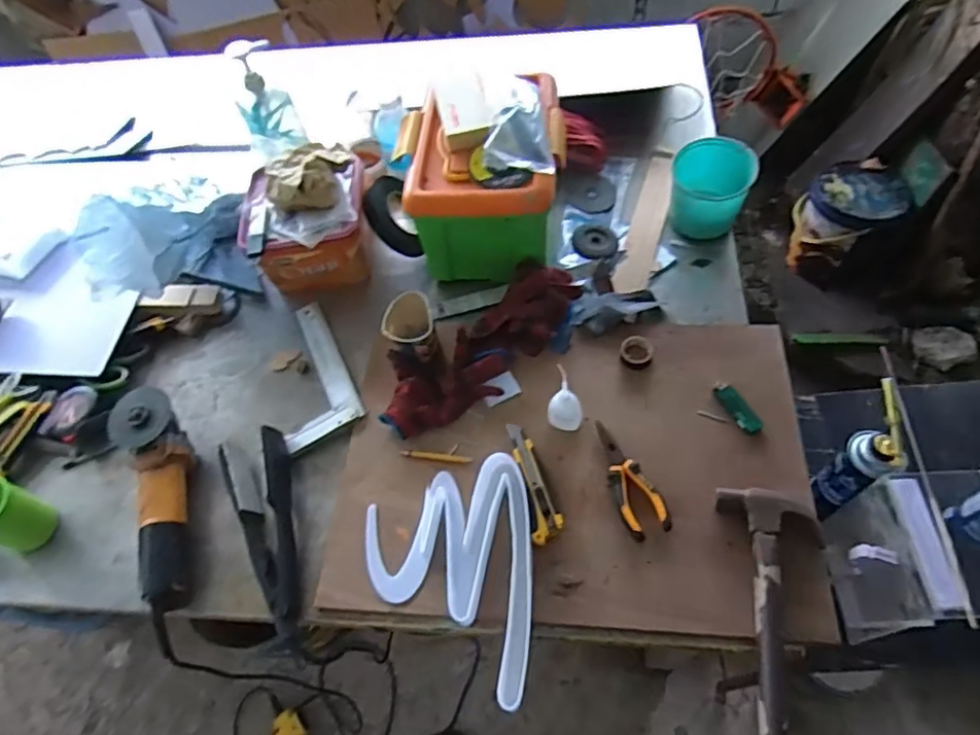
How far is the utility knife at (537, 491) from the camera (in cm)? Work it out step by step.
Edge pixels: (513, 424), (541, 547)
Real size across the line of sight ~ 16.2 cm
Size in the image = sqrt((541 - 513)**2 + (547 - 424)**2) = 126 px
Focal length ~ 600 px
Depth = focal length * real size / size in the image = 600 * 16.2 / 126 = 77.1 cm
